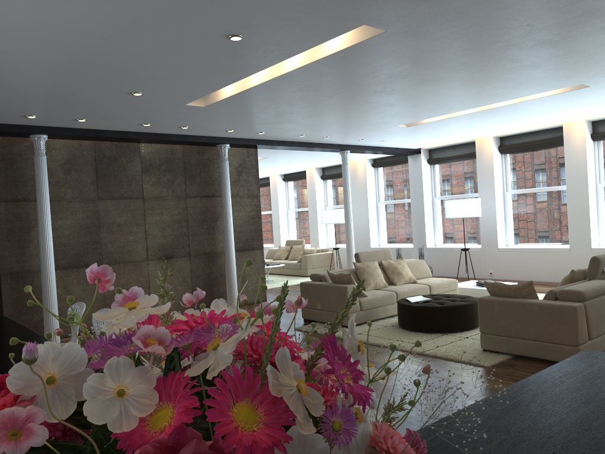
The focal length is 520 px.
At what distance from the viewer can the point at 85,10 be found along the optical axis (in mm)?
3504

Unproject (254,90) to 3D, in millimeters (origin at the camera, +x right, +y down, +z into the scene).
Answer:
(-536, -1535, 5905)

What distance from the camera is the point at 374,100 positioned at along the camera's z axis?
6.80 m

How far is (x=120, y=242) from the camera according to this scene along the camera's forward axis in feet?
26.8

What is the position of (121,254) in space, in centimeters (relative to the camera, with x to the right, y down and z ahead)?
(-283, 43, 819)

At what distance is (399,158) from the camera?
43.4 ft

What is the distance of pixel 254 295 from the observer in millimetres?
9753

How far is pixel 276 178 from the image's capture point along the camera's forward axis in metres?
16.7

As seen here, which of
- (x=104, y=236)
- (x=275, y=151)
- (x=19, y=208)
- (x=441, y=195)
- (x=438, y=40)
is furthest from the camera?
(x=441, y=195)

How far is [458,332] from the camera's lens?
6.40 meters

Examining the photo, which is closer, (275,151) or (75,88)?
(75,88)

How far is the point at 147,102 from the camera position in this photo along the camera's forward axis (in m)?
6.15

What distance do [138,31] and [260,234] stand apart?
6.18 metres

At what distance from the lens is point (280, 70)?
17.5ft

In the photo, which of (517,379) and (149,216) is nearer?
(517,379)

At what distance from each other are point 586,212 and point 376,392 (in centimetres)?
704

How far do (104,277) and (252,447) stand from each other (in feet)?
0.94

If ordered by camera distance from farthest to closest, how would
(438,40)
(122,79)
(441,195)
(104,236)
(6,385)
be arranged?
(441,195) > (104,236) > (122,79) > (438,40) > (6,385)

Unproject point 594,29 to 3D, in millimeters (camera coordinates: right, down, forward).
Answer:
(2523, -1702, 4525)

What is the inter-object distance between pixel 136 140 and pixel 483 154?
7070 millimetres

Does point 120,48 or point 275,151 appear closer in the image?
point 120,48

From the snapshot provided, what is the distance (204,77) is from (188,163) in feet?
12.6

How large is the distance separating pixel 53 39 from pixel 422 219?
9755 mm
